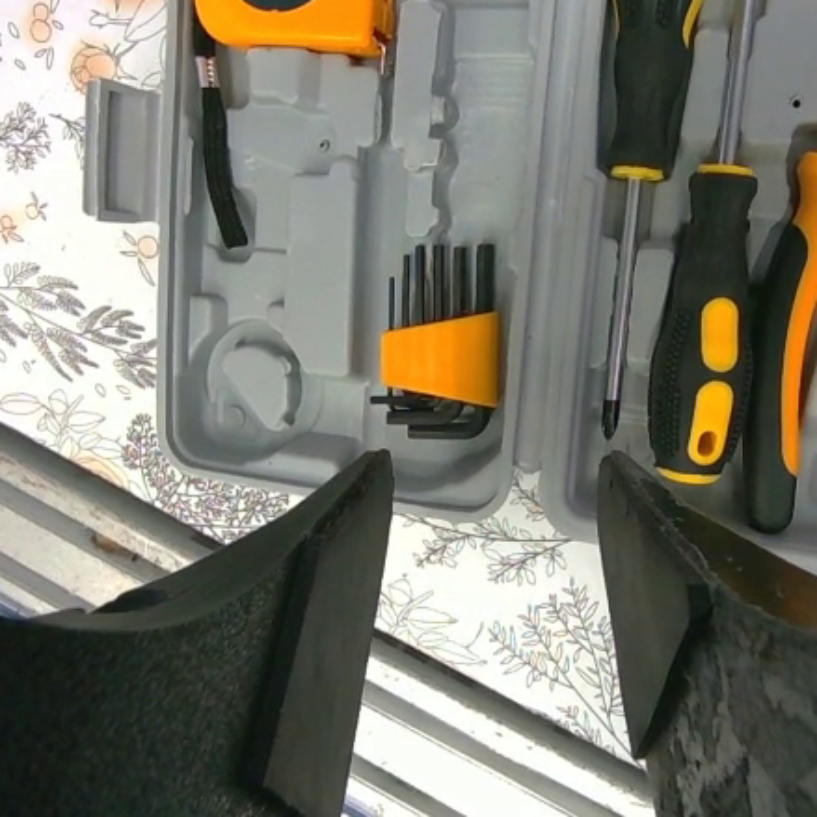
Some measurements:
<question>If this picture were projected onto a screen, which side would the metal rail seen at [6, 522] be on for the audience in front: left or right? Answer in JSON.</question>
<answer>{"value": "left"}</answer>
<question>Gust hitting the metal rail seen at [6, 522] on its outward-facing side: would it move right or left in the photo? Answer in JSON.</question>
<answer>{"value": "right"}</answer>
